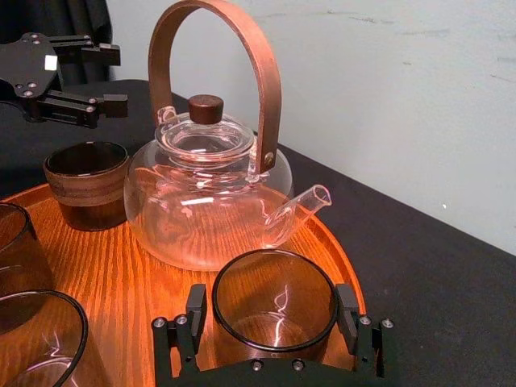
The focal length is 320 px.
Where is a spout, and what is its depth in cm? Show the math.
Pixel: (284, 222)
Edges: (285, 204), (301, 225)
Size in pixels = sqrt((301 - 285)**2 + (225 - 204)**2) = 26 px
Real size ~ 1.9 cm
Depth = focal length * real size / size in pixels = 320 * 1.9 / 26 = 23.4 cm
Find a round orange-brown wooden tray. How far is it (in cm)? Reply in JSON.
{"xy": [124, 288], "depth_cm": 23.5}
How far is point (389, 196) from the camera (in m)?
0.39
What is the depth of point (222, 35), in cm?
51.4
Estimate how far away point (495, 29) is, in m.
0.26
